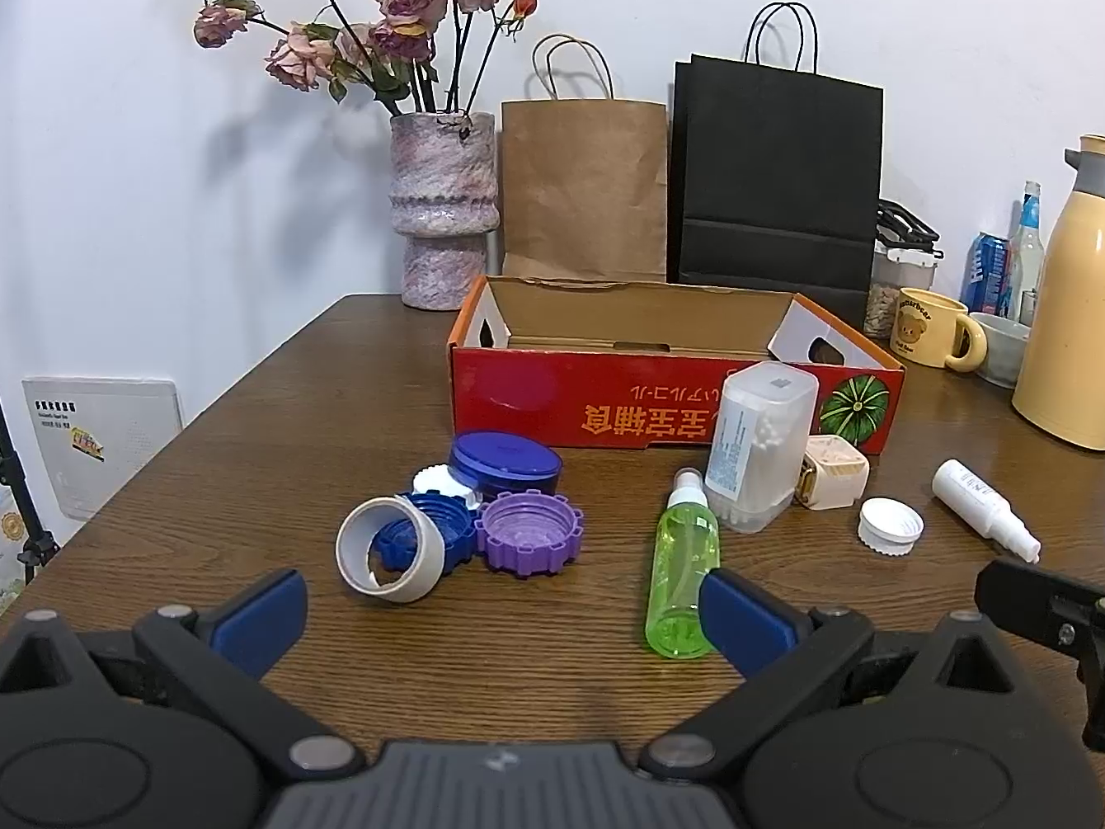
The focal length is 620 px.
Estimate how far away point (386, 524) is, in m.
0.284
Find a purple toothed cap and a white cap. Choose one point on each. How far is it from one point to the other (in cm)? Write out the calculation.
Purple toothed cap: pixel (530, 533), depth: about 30.0 cm
White cap: pixel (887, 525), depth: about 29.8 cm
Offset in the image plane: about 20.5 cm
Depth offset = 30.0 - 29.8 = 0.2 cm
Distance = sqrt(offset in the image plane^2 + depth offset^2) = sqrt(20.5^2 + 0.2^2) = 20.5 cm
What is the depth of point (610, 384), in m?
0.390
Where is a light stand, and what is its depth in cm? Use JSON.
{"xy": [35, 544], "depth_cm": 67.7}
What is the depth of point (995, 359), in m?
0.550
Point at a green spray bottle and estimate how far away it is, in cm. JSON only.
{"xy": [685, 551], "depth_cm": 26.7}
